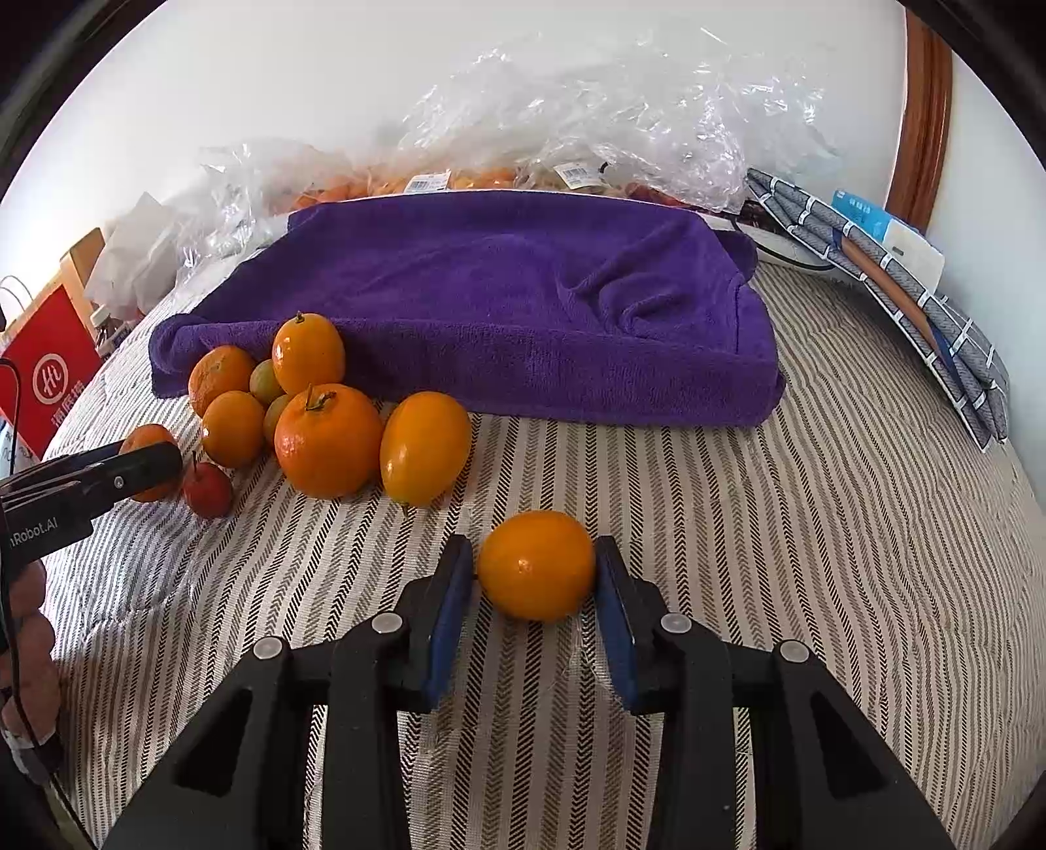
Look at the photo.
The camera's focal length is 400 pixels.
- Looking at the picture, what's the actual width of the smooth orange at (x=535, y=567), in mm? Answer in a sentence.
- A grasp on the smooth orange at (x=535, y=567) requires a jaw opening of about 31 millimetres.
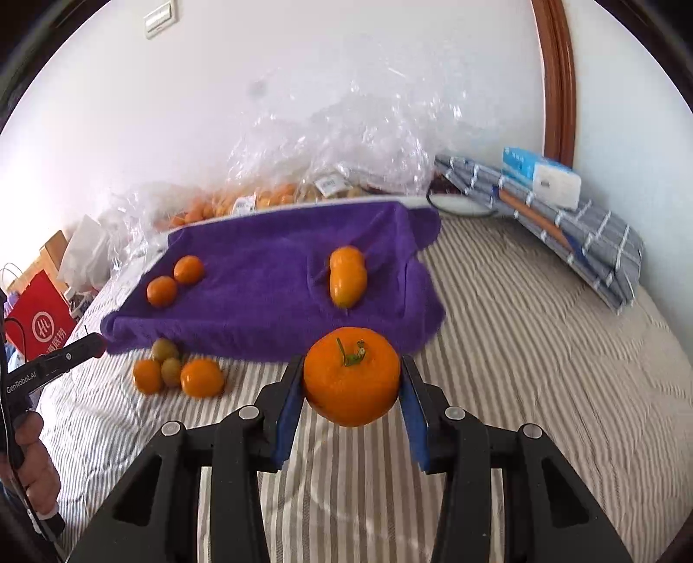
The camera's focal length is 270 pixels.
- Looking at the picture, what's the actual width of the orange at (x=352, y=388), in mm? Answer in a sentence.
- A grasp on the orange at (x=352, y=388) requires a jaw opening of about 38 millimetres.
